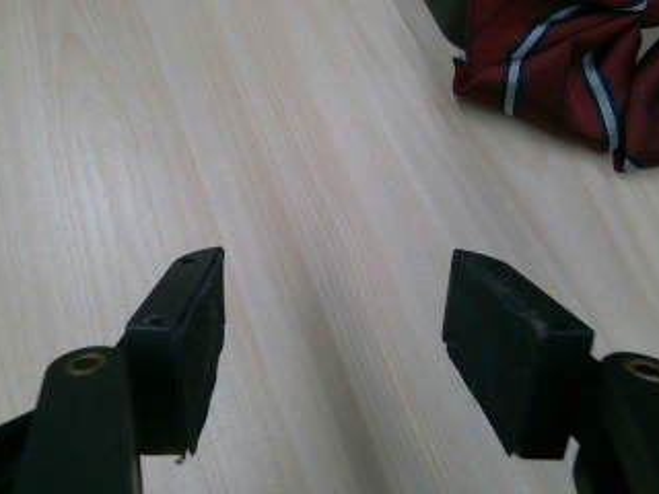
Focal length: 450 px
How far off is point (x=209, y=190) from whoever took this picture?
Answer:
Somewhere near 18.1 cm.
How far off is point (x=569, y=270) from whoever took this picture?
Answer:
Somewhere near 17.8 cm.
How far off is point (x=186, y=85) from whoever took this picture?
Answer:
Somewhere near 19.4 cm.
